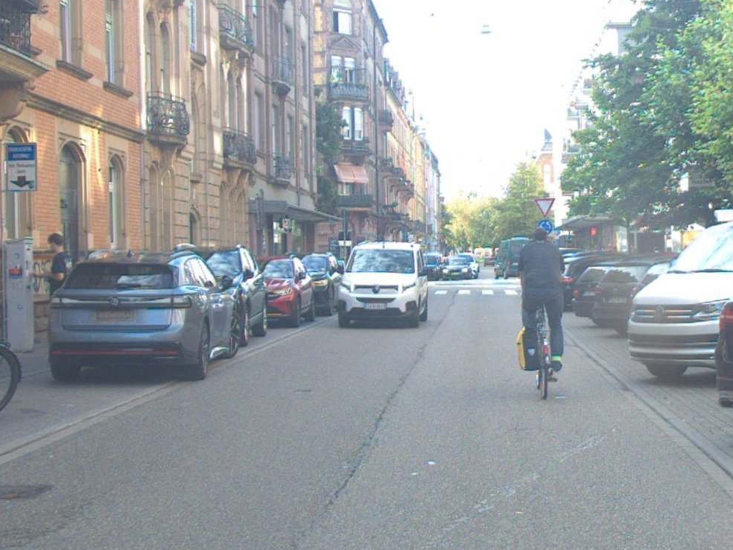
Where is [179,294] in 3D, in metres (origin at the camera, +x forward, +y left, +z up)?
(14.59, 2.19, -0.22)

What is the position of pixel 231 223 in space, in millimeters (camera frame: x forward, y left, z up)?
(39654, 4319, 1576)

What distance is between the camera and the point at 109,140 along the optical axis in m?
26.6

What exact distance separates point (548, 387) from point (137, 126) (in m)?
18.0

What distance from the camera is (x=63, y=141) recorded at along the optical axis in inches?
936

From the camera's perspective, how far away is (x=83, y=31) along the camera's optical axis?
25.0 metres

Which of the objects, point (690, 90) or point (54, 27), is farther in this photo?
point (690, 90)

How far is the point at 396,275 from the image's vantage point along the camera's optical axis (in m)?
26.8

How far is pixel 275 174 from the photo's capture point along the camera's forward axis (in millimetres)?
48368

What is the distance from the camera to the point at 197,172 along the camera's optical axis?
3551 centimetres

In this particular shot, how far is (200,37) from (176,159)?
5.07 meters

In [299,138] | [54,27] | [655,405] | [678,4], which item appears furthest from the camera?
[299,138]

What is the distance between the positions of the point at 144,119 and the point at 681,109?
17.9 m

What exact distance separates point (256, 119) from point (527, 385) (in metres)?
29.2

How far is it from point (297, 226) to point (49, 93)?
28592 millimetres

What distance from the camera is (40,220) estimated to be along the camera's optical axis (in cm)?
2246

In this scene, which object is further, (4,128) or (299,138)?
(299,138)

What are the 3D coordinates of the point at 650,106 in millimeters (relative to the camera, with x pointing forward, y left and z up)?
(38940, -9350, 5312)

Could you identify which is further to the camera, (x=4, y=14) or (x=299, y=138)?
(x=299, y=138)

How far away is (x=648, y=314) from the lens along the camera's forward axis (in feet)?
47.5

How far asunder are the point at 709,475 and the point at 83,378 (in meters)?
8.31

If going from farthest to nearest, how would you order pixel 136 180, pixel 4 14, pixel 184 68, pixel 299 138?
pixel 299 138 > pixel 184 68 > pixel 136 180 > pixel 4 14

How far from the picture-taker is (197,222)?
35.4m
